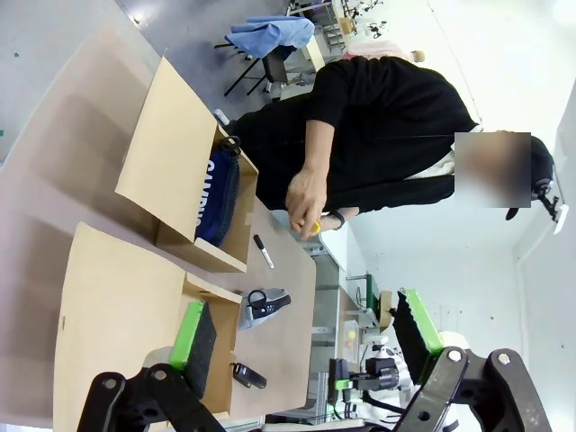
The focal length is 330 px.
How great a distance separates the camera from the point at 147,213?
0.523 meters

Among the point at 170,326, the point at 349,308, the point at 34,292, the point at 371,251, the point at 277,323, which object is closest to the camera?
the point at 34,292

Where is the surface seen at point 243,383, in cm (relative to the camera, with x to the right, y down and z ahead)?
(-11.0, 40.3, 73.5)

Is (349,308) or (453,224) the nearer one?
(349,308)

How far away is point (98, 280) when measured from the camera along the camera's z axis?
0.325 metres

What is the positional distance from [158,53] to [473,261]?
3712 millimetres

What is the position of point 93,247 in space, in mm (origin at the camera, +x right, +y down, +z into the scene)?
(-220, 30, 324)

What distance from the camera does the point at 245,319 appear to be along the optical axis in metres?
0.714

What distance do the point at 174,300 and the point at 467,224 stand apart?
344.5 centimetres

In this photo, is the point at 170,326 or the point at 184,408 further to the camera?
the point at 170,326

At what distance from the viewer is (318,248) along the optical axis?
167.8cm

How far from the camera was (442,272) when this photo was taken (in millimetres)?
3468

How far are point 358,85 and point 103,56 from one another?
1.818ft

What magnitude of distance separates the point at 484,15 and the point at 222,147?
3398 millimetres

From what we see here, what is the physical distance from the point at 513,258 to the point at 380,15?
3136 millimetres

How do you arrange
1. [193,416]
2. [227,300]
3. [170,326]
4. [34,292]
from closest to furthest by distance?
[193,416]
[34,292]
[170,326]
[227,300]

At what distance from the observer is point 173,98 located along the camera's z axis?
1.535ft

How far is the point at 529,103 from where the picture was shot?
8.153 feet

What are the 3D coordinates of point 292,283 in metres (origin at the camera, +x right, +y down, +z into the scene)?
(0.015, 0.216, 1.107)

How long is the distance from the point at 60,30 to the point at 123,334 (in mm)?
1455

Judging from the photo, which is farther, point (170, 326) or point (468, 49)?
point (468, 49)

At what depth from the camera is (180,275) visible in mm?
468

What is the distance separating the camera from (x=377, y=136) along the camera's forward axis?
788 millimetres
